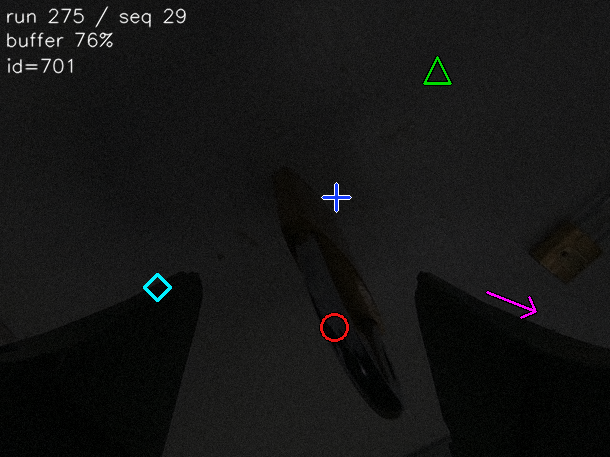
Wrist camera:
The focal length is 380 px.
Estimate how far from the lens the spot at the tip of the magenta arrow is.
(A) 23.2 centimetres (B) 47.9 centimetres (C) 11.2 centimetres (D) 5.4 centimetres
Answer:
A
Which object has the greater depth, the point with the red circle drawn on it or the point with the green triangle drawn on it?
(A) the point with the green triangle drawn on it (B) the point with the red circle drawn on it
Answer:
A
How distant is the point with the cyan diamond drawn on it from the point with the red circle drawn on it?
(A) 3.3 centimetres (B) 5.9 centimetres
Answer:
B
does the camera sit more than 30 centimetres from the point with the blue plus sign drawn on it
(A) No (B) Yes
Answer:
A
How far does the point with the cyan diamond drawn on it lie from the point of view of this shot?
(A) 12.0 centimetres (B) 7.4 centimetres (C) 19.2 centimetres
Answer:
A
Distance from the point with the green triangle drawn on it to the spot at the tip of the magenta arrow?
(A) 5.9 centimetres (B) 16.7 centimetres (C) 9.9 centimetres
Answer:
B
